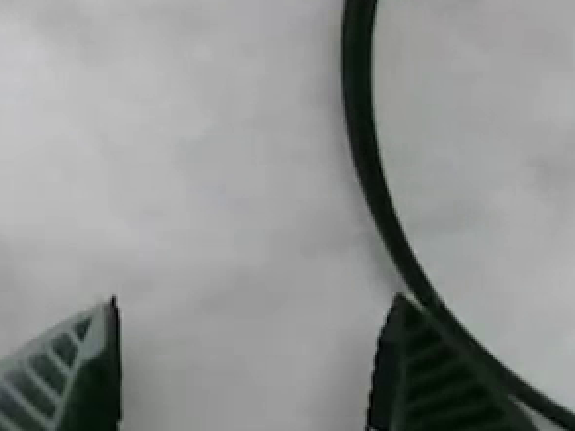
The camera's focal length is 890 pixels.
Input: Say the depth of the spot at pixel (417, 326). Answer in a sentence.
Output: Looking through the camera, the spot at pixel (417, 326) is about 12 centimeters away.
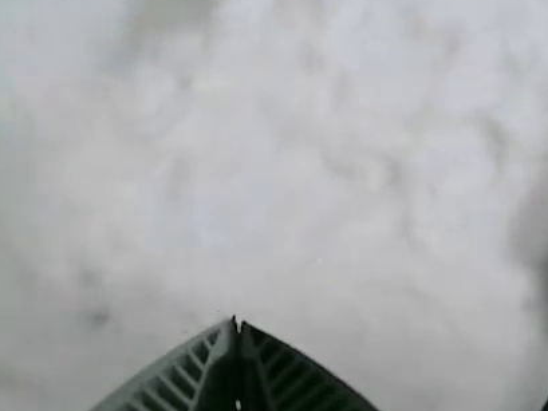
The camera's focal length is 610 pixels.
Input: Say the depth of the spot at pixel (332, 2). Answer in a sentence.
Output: Looking through the camera, the spot at pixel (332, 2) is about 16 centimeters away.
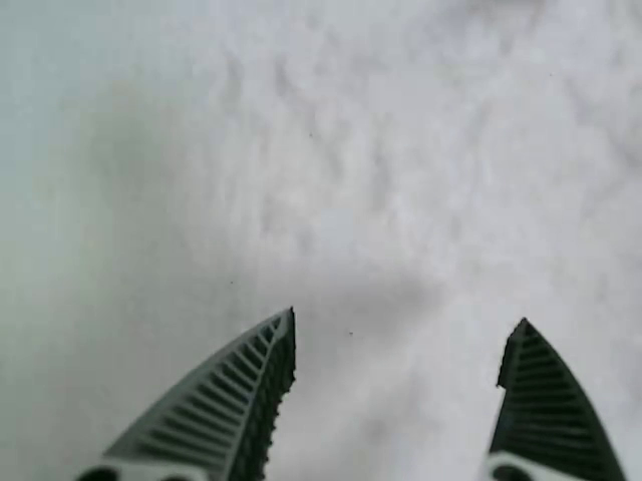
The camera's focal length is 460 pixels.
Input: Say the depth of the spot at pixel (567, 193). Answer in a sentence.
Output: Looking through the camera, the spot at pixel (567, 193) is about 14 centimeters away.
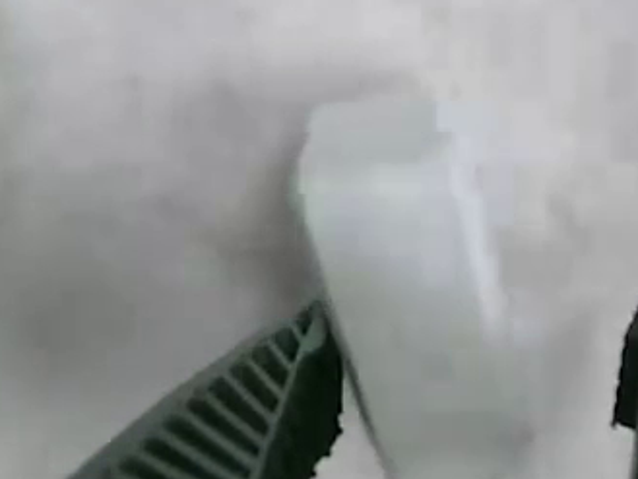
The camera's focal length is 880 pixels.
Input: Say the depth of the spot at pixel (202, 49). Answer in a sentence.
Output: Looking through the camera, the spot at pixel (202, 49) is about 11 centimeters away.
